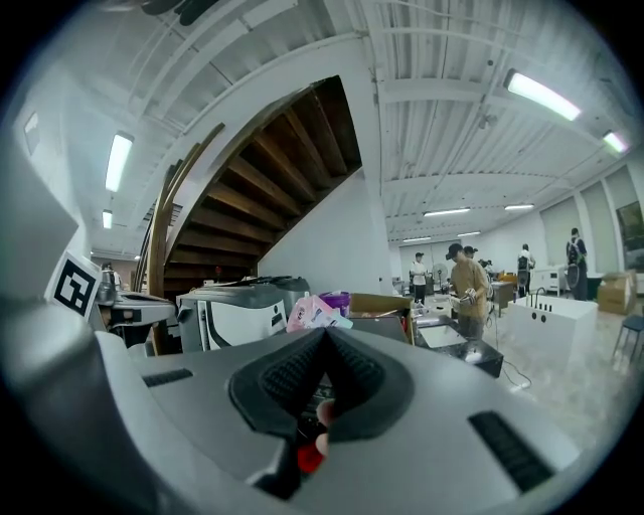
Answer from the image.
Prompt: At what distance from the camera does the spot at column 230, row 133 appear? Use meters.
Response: Roughly 0.891 m.

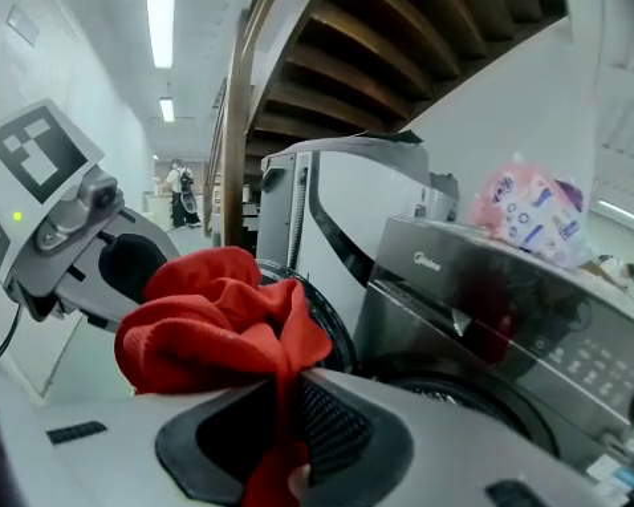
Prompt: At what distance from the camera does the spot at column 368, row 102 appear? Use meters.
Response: Roughly 1.362 m.

